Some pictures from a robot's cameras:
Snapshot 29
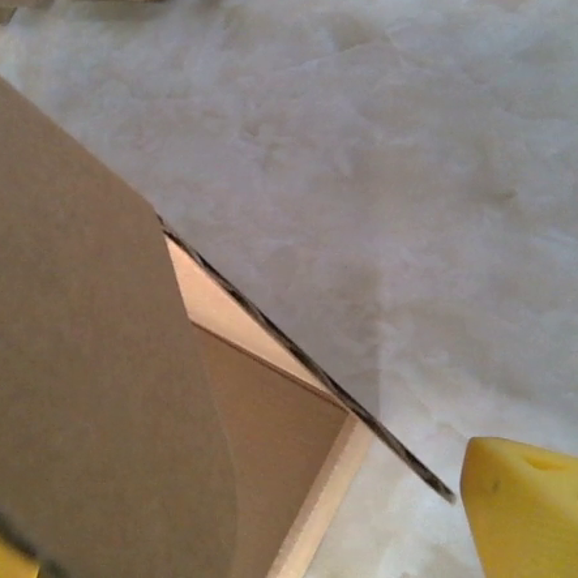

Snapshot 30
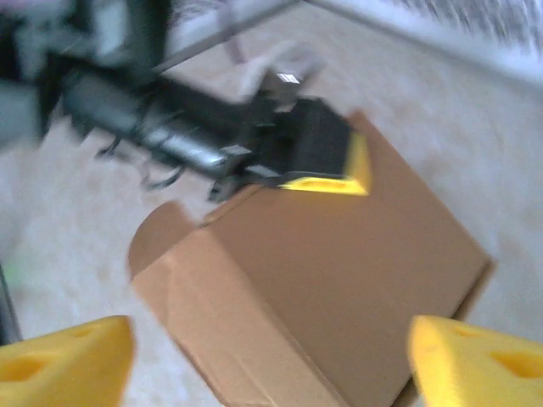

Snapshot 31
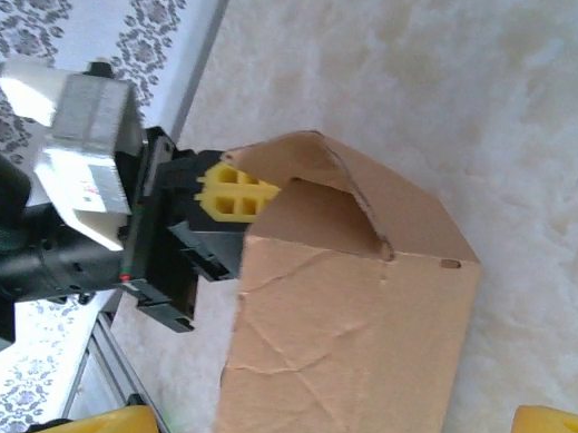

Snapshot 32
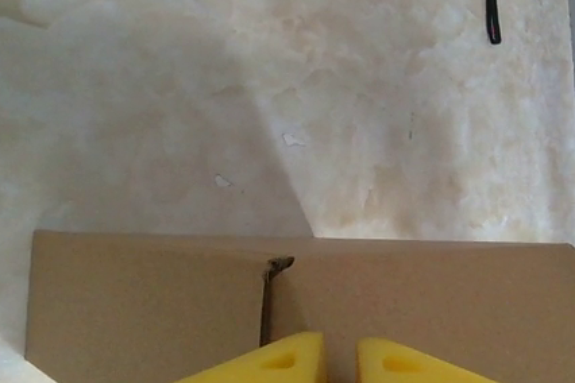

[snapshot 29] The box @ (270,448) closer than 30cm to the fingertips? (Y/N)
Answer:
Y
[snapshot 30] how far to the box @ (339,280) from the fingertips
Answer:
11.6cm
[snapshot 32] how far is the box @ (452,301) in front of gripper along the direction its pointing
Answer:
3.7cm
